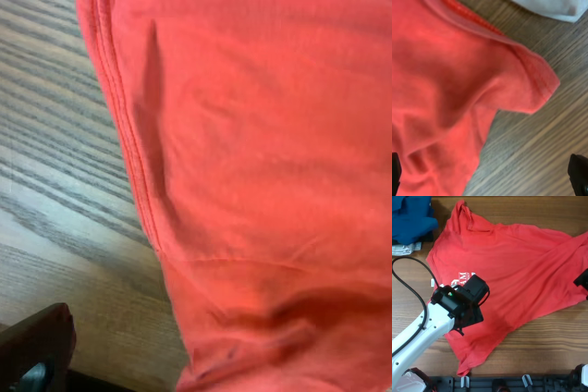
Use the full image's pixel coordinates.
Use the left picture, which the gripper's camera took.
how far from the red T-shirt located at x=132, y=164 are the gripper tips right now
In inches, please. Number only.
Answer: 5.2
